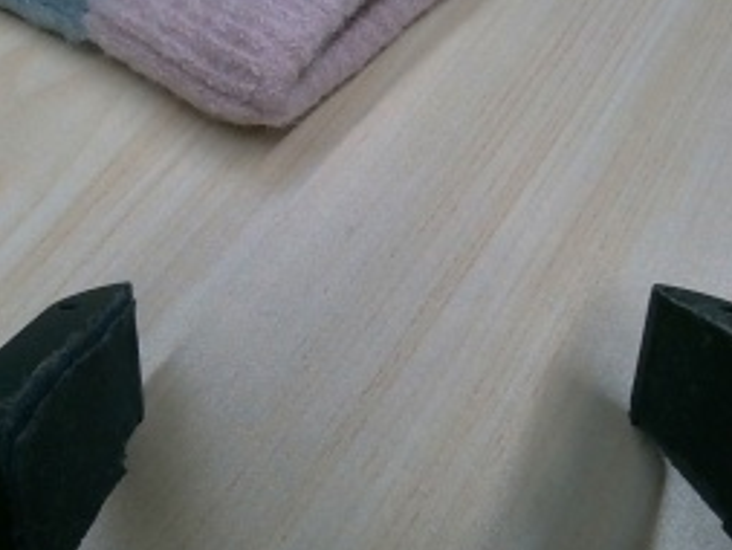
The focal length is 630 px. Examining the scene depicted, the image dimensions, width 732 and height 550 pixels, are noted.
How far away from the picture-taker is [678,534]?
0.319 feet

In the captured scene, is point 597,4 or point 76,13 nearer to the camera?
point 76,13

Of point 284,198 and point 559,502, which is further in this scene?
point 284,198

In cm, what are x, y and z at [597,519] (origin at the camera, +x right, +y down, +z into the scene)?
(3.5, 3.7, 9.7)

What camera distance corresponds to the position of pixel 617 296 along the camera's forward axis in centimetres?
11.6

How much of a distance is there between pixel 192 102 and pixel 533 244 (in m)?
0.07

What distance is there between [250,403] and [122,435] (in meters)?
0.03

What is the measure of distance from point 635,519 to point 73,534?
0.263 feet

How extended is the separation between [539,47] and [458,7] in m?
0.02

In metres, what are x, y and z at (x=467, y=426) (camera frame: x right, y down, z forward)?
(0.016, 0.025, 0.103)

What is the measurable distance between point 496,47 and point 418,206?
4.8 centimetres

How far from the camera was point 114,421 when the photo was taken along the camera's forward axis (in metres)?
0.08

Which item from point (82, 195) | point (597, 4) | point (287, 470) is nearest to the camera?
point (287, 470)

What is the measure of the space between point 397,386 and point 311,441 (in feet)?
0.06

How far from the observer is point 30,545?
2.36 inches

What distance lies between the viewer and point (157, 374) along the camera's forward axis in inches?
4.10

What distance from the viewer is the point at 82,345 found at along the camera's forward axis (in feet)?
0.23

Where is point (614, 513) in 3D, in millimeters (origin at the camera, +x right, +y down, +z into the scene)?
(38, 37, 98)

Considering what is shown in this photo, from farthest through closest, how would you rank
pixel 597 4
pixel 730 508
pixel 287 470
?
pixel 597 4, pixel 287 470, pixel 730 508

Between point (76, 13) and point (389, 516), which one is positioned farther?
point (76, 13)

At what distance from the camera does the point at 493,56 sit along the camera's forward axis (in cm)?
14.3

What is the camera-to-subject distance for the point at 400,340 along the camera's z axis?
0.11m

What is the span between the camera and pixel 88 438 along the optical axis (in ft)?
0.23
